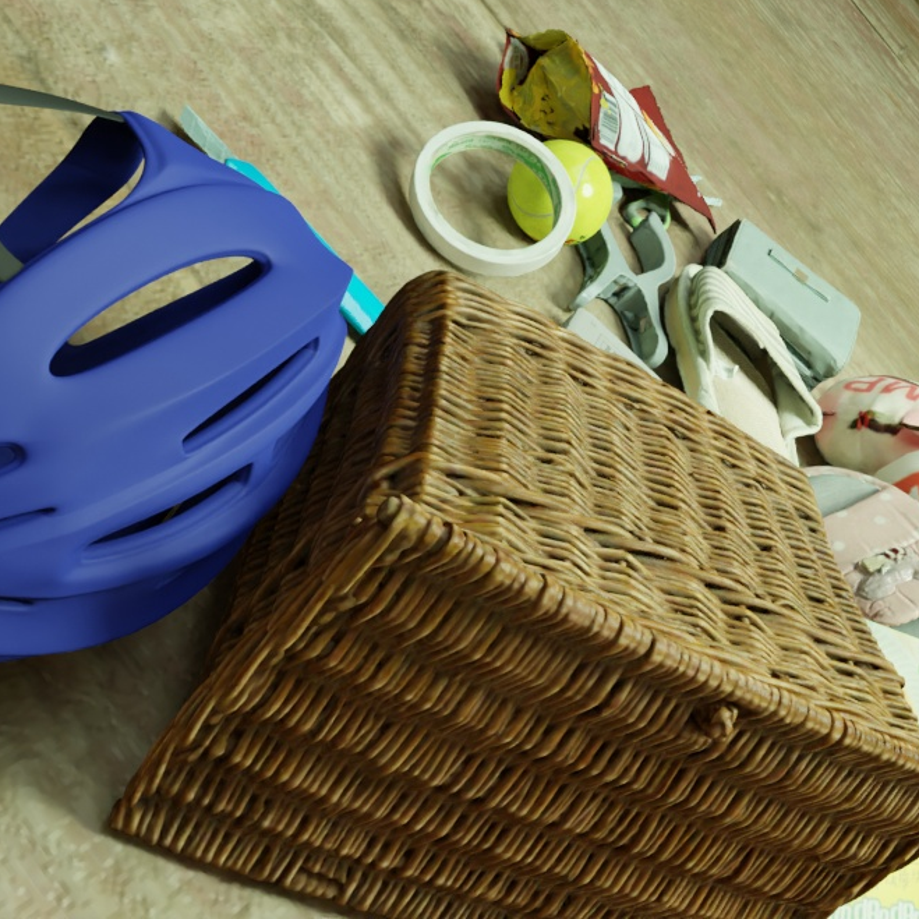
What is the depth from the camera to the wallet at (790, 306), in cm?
98.6
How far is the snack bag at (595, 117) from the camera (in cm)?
91.7
